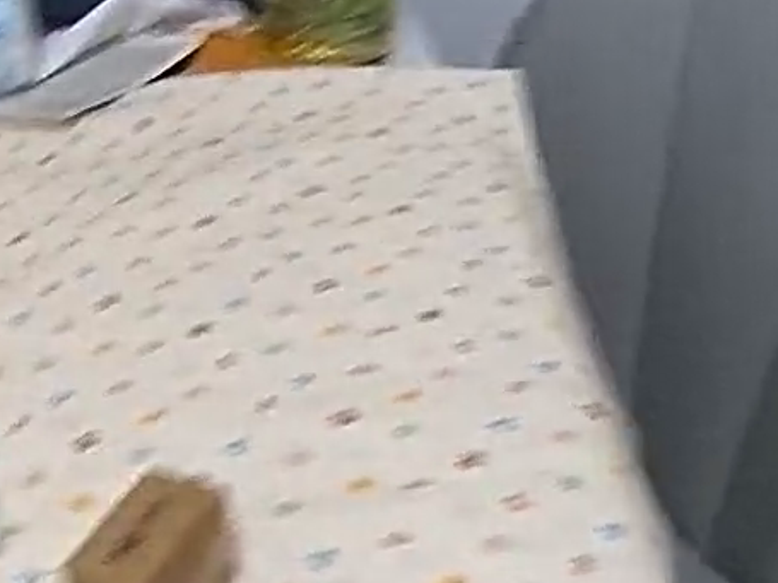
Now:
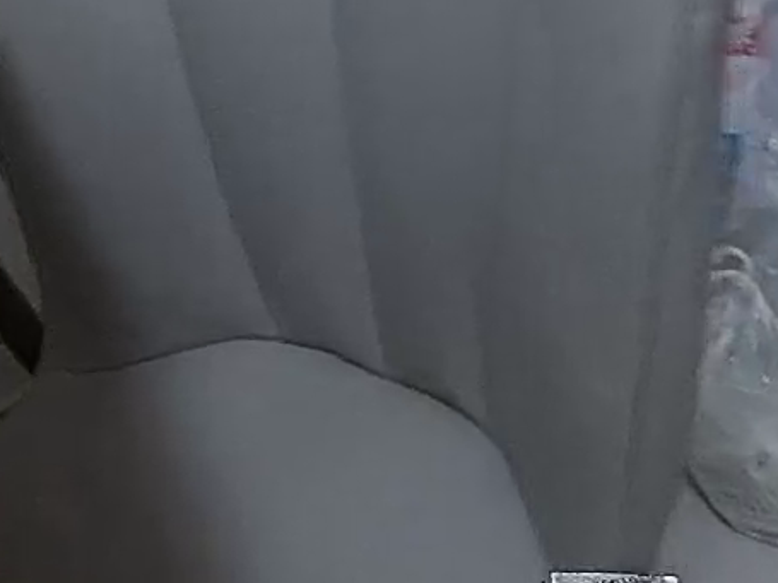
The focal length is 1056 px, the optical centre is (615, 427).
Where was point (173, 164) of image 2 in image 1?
[607, 333]
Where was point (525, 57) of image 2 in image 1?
out of view
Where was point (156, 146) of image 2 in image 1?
[601, 313]
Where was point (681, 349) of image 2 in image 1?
out of view
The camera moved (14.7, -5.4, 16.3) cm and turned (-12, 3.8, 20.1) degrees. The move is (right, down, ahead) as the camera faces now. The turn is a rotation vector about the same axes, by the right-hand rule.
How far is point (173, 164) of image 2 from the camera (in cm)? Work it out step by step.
In image 1: (607, 333)
Lens distortion: too large to triangulate
Depth: about 54.6 cm
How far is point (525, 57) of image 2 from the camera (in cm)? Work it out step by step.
In image 1: out of view, so can't triangulate
Depth: about 36.9 cm
